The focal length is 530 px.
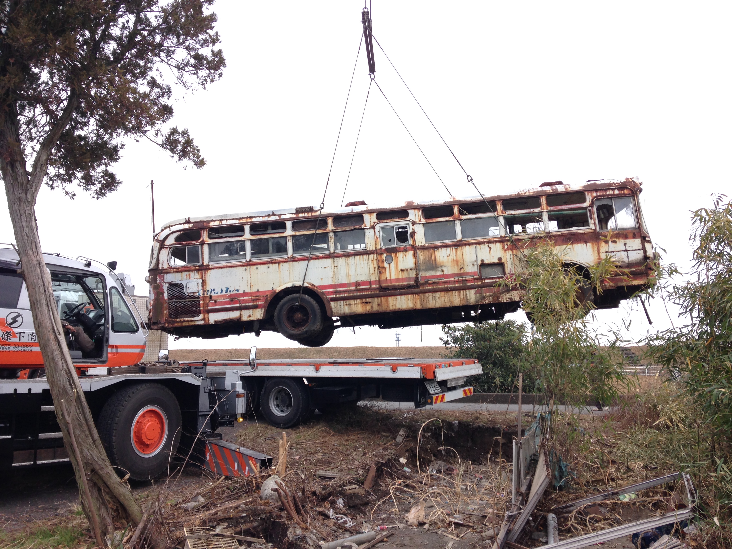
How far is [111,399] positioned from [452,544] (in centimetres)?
364

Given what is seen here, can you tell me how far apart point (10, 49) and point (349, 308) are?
21.9ft

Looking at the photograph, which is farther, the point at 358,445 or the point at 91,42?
the point at 358,445

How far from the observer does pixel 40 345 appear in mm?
4176

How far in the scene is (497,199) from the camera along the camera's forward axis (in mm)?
10078

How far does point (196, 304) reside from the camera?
1074cm

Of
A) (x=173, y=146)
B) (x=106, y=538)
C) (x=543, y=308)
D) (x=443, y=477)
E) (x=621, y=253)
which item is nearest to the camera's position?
(x=106, y=538)

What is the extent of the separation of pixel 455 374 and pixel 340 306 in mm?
3503

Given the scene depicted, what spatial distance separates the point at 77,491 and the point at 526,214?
8.33 m

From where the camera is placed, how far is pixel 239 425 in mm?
8578

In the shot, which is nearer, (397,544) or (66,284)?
(397,544)

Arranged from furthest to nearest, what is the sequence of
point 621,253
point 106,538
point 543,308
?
point 621,253 > point 543,308 > point 106,538

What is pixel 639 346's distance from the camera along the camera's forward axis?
15.3ft

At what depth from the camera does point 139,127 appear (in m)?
6.16

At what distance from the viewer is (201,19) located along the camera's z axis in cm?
662

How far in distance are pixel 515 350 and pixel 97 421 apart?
8755 millimetres

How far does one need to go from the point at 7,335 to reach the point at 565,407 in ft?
17.6

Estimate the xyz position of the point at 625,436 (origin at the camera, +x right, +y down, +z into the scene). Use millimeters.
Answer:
(3092, 1929, 6332)

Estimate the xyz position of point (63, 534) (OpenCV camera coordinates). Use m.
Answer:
(-2.27, 1.95, 3.99)

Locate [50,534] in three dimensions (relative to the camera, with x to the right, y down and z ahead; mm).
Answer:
(-2415, 1986, 4070)

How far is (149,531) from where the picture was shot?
12.2 ft

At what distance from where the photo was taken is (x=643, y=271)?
31.1ft

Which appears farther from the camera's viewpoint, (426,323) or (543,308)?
(426,323)
